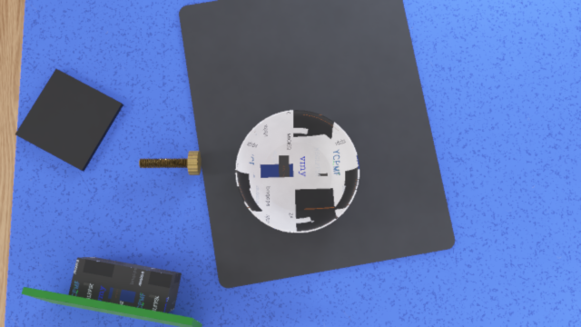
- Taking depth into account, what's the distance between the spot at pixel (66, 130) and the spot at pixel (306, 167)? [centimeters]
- Approximately 29 centimetres
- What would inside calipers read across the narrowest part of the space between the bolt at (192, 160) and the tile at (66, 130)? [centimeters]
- Approximately 6 centimetres
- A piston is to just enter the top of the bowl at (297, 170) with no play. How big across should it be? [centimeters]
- Approximately 13 centimetres
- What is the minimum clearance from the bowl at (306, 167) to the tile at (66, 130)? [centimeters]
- Approximately 16 centimetres
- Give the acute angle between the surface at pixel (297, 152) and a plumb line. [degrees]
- Approximately 90°
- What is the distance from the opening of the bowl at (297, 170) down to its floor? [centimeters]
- Approximately 5 centimetres
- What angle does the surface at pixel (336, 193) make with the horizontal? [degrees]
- Approximately 41°
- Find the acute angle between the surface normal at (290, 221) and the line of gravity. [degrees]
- Approximately 47°
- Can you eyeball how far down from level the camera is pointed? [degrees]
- Approximately 81°
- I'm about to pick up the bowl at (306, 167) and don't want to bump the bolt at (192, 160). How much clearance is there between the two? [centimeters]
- Approximately 5 centimetres
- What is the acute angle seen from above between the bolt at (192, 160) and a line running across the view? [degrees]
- Approximately 0°
